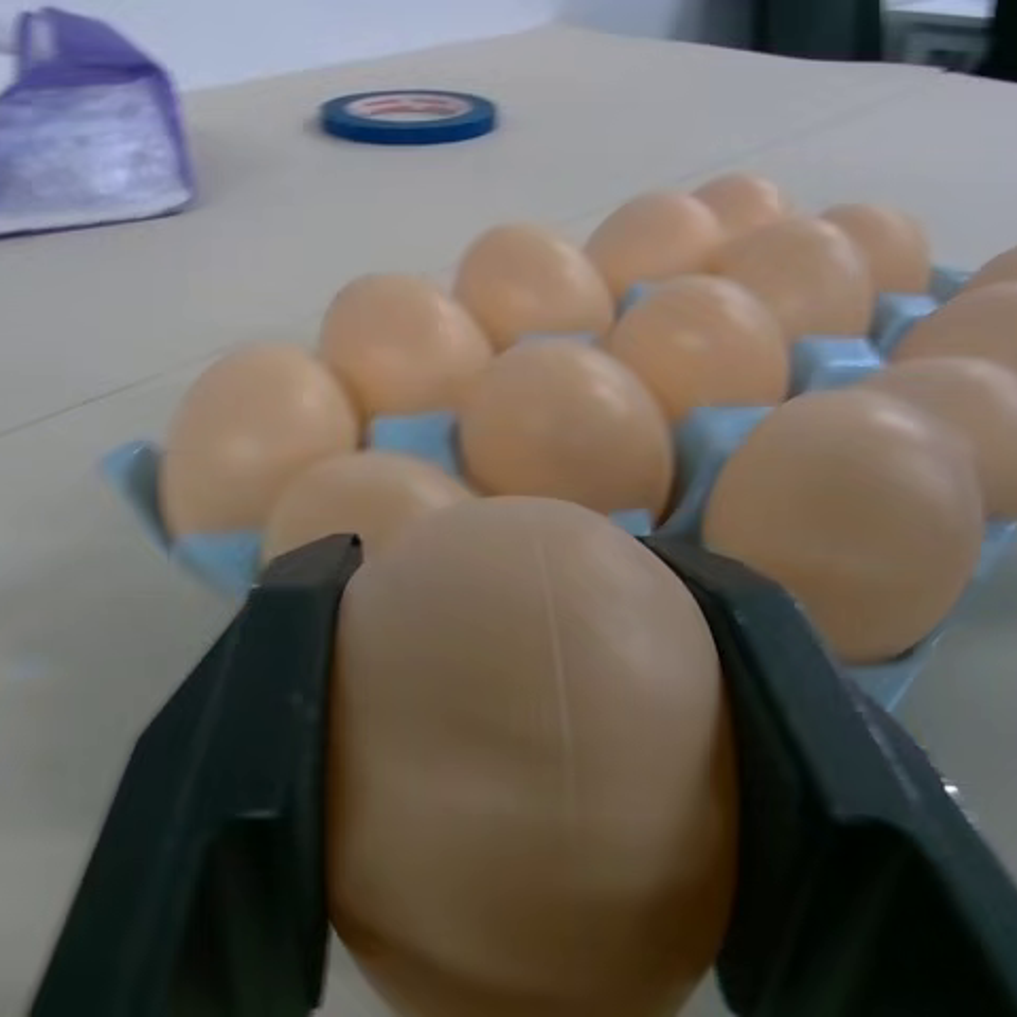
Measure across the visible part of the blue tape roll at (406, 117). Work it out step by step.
Actual size ≈ 11.0 cm
Opposite edges: (318, 117), (494, 117)
Size in pixels = 494 − 318 = 176 px
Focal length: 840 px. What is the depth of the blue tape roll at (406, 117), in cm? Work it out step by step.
Depth = focal length × actual size / size in pixels = 840 × 11.0 / 176 = 52.5 cm
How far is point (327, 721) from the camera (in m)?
0.069
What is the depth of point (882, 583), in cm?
13.1
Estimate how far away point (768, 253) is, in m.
0.224
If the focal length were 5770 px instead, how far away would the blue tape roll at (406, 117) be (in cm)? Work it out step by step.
Depth = focal length × actual size / size in pixels = 5770 × 11.0 / 176 = 360.6 cm
